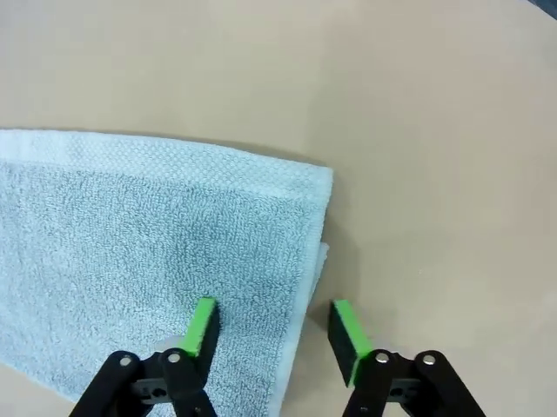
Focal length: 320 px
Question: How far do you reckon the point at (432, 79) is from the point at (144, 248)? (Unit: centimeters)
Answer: ~14.9 cm

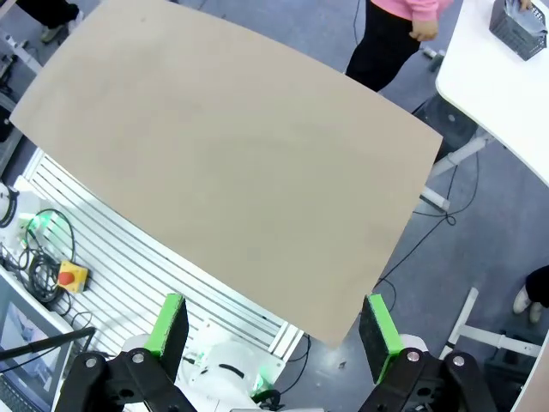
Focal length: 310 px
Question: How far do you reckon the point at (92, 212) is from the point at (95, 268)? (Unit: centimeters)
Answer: ~16.6 cm

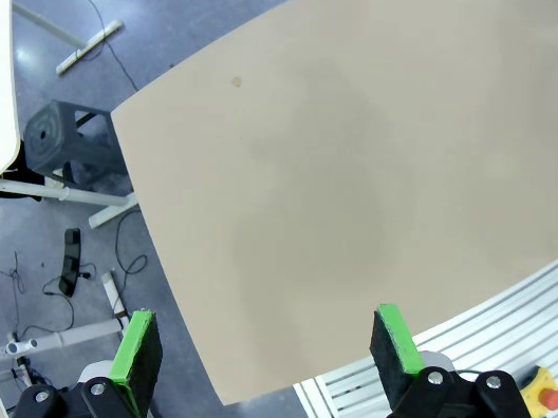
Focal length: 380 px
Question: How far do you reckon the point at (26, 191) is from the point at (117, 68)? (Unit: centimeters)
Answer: ~98.8 cm

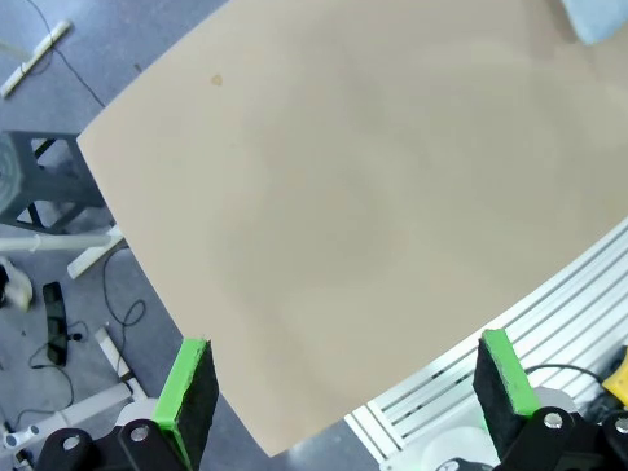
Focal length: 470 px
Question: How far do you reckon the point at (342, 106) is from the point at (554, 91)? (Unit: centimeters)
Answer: ~29.1 cm

